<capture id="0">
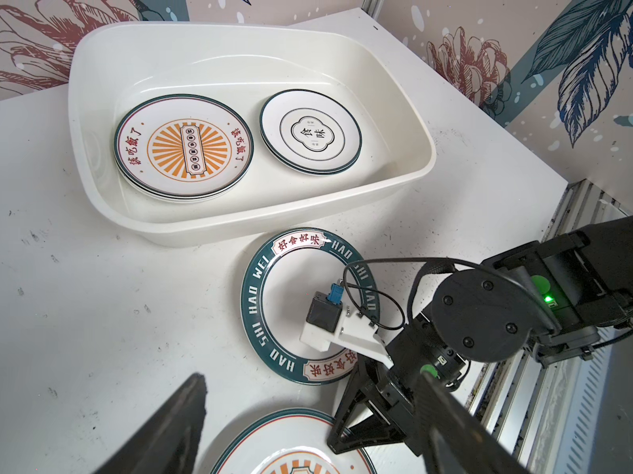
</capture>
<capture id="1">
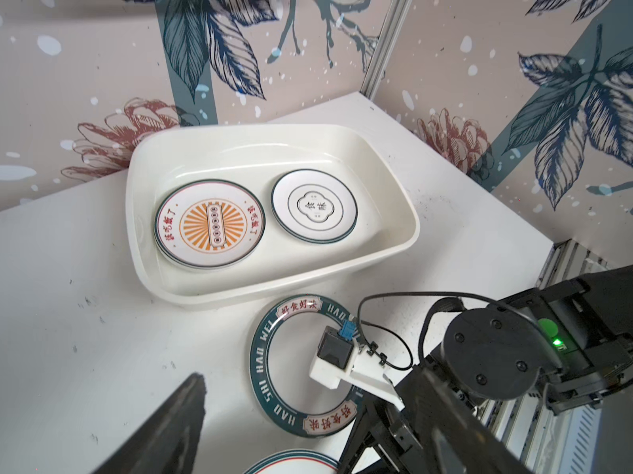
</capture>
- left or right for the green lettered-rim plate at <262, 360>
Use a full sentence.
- Compared with the jaws, the green lettered-rim plate at <262, 360> is off to the left.
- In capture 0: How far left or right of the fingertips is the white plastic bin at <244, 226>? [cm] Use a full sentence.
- To be in line with the white plastic bin at <244, 226>, the fingertips should slide 7.0 centimeters left.
